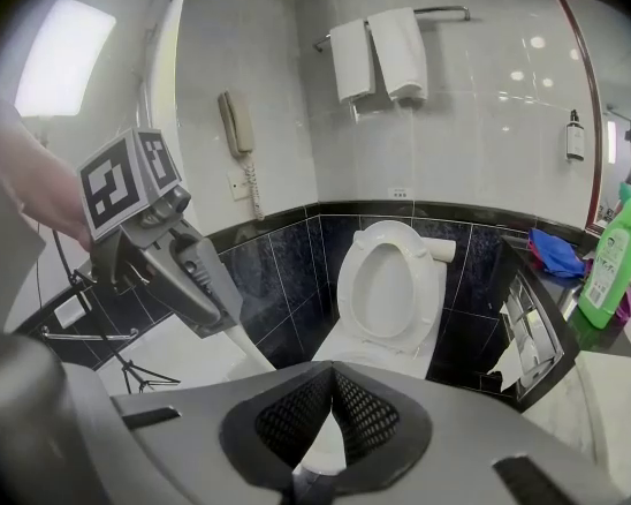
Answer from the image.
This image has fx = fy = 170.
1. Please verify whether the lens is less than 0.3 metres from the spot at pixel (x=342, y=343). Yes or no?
No
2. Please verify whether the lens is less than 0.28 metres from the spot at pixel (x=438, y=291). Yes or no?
No
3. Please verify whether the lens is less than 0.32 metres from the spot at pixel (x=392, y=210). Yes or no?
No
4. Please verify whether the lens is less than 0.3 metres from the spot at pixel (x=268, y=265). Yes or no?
No
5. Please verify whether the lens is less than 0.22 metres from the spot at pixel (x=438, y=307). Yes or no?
No
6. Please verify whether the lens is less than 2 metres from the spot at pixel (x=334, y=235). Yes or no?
Yes
